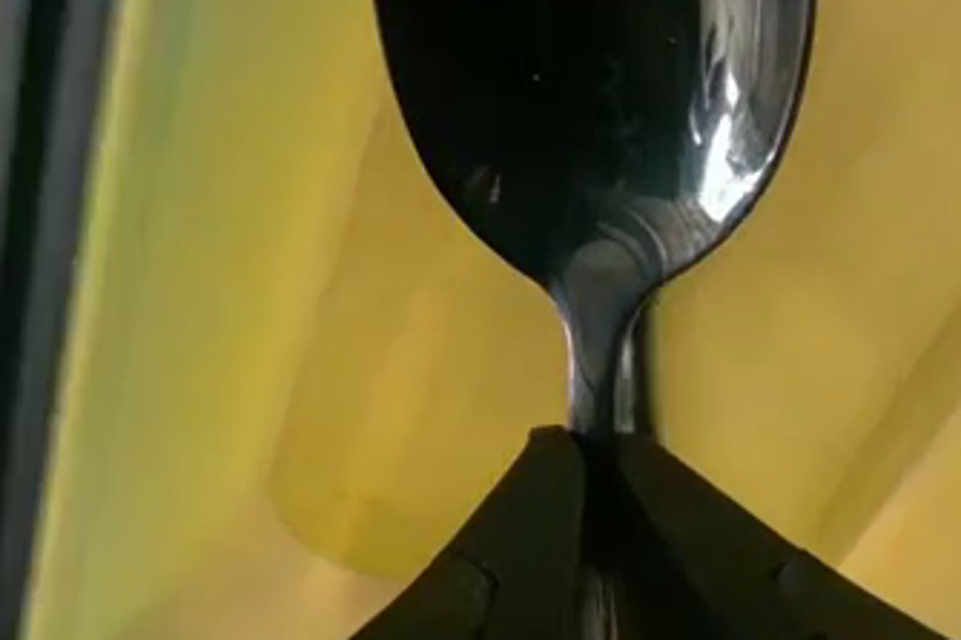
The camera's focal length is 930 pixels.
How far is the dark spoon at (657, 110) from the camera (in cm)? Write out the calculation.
Physical size ≈ 4.0 cm
Endpoints: (403, 110), (796, 110)
Size in pixels = 796 - 403 = 393 px
Distance from the camera = focal length * physical size / size in pixels = 930 * 4.0 / 393 = 9.5 cm
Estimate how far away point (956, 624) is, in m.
0.173
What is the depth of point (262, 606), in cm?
19.1
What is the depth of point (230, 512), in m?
0.184
